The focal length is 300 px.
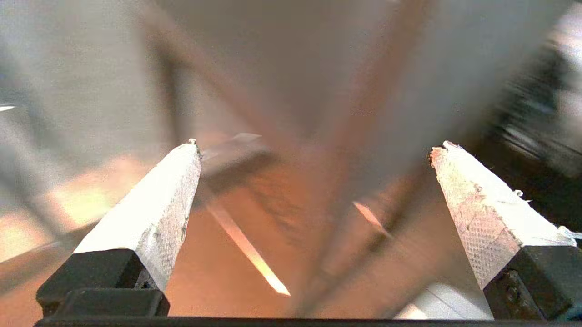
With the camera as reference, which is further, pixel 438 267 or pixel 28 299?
pixel 438 267

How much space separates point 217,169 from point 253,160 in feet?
0.40

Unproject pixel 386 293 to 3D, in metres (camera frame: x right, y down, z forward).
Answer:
(0.250, 0.334, 0.785)

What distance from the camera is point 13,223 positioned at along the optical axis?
69.8 cm

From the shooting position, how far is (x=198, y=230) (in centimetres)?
78.5

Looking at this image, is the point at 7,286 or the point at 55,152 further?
the point at 55,152

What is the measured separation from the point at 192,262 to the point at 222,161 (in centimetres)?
33.8

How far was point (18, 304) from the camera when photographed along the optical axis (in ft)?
1.97

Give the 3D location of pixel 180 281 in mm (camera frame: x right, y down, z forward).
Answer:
(-266, 269, 696)

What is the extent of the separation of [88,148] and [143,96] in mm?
285

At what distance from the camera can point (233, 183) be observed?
90.4 centimetres

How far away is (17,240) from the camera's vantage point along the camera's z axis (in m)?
0.68

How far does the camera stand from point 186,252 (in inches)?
29.29

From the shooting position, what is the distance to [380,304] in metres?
0.77

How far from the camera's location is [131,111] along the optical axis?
3.314 ft

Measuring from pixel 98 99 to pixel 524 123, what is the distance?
1.36 meters

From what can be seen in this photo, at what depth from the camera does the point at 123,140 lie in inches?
36.41

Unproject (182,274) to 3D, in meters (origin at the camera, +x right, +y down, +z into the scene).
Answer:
(-0.266, 0.256, 0.707)

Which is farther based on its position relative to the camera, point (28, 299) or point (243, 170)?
point (243, 170)

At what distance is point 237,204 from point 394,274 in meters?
0.49

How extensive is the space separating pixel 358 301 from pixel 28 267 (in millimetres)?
775
